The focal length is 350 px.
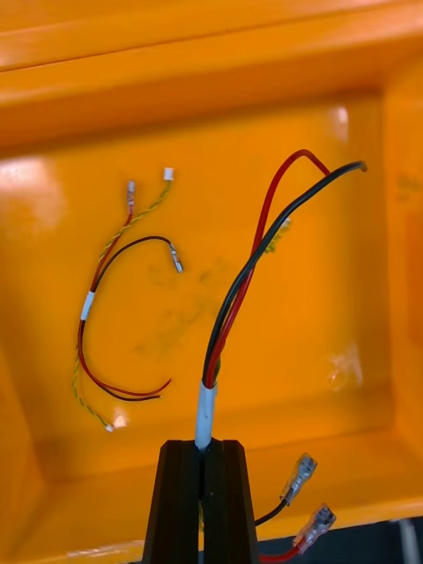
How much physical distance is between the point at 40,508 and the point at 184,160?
28.7 centimetres

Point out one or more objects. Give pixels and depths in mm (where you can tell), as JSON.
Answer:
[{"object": "bin", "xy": [308, 335], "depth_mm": 270}, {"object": "red-and-black cable", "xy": [253, 263]}]

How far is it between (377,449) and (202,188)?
0.805 feet

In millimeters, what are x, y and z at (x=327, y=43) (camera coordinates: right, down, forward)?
(59, -114, 164)

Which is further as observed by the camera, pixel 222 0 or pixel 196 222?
pixel 196 222

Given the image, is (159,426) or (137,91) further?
(159,426)

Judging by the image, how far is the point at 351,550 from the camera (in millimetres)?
326

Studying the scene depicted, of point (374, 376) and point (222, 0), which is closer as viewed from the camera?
point (222, 0)

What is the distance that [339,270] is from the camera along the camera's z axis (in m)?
0.258

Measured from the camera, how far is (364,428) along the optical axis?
29.1 cm

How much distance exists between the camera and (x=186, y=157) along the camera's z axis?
23.4 cm

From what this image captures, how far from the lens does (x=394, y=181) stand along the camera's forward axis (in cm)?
23.4

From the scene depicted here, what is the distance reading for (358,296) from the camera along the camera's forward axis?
0.263 metres

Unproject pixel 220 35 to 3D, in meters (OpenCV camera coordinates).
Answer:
(0.008, -0.116, 0.162)

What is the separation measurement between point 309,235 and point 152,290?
12.1cm

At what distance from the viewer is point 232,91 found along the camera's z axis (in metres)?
0.197

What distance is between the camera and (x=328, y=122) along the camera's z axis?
0.233 metres

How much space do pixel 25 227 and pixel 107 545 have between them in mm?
225
